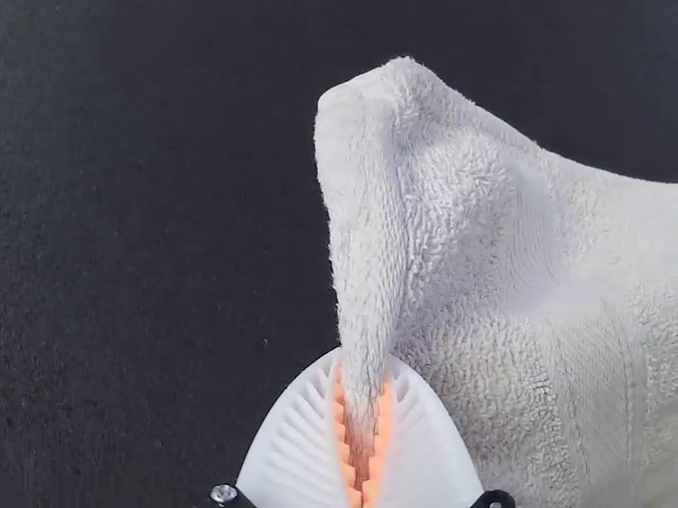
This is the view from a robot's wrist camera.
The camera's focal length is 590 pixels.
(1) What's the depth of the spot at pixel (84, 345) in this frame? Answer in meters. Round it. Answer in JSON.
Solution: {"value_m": 0.19}
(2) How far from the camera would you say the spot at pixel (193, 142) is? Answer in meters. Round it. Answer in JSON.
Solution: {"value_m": 0.24}
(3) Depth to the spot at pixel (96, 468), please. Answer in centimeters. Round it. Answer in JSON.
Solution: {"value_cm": 17}
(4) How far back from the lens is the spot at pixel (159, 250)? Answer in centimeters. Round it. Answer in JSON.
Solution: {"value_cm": 21}
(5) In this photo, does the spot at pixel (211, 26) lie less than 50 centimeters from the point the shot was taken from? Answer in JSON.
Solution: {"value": true}
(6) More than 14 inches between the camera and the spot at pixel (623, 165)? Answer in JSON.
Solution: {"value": false}
